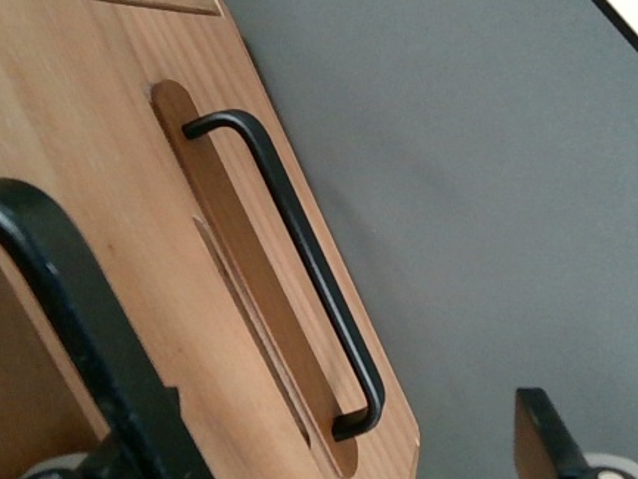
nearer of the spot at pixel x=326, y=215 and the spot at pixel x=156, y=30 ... spot at pixel x=156, y=30
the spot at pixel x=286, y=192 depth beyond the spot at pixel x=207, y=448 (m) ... 0.063
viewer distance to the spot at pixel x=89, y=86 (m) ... 0.206
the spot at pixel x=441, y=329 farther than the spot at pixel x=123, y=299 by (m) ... 0.217
